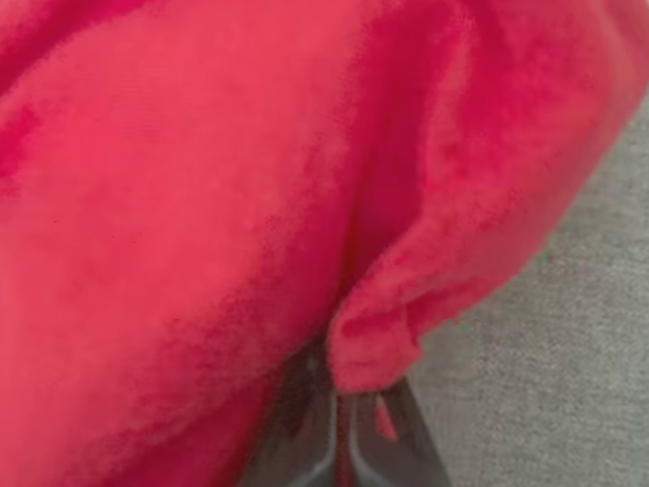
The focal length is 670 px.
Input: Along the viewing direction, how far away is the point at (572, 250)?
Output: 11 centimeters
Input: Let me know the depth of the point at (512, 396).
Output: 11 centimeters
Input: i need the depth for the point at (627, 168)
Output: 11 centimeters
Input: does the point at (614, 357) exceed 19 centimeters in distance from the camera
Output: no
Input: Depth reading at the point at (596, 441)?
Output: 11 centimeters
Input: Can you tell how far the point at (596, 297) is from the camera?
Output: 11 centimeters
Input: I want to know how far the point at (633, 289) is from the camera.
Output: 11 centimeters
